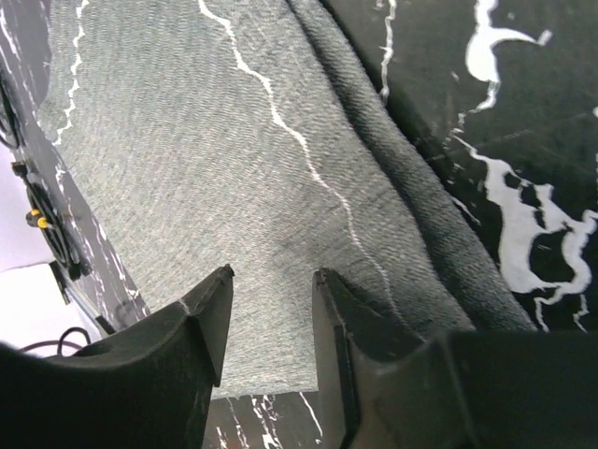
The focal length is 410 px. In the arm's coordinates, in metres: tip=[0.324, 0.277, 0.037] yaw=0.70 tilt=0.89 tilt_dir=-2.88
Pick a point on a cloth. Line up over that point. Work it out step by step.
Cloth: pixel (244, 164)
Where the gripper would land: (301, 259)
Offset right in the picture ≈ -0.032 m
Offset up in the picture ≈ 0.031 m
Picture right, in the arm's axes = (cos(yaw), sin(yaw)) = (cos(0.70), sin(0.70)) = (0.765, 0.644)
Picture up, in the arm's axes = (-sin(yaw), cos(yaw)) = (-0.644, 0.765)
Move = offset right · picture right + offset up · picture up = -0.032 · (0.765, 0.644) + 0.031 · (-0.644, 0.765) = (-0.044, 0.003) m
New position = tip + move = (0.324, 0.277) + (-0.044, 0.003) = (0.280, 0.280) m
Distance to move = √((-0.044)² + 0.003²) = 0.044 m
Lined up to begin with (within 0.02 m)? 0.044 ≥ 0.02, so no
